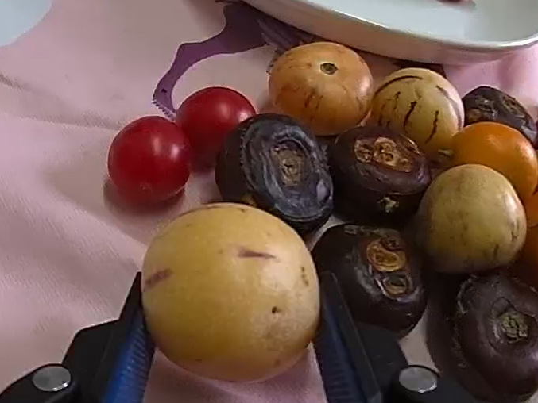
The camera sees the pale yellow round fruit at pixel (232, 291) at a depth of 9.2 cm.
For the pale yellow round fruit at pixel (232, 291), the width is 3.8 cm.
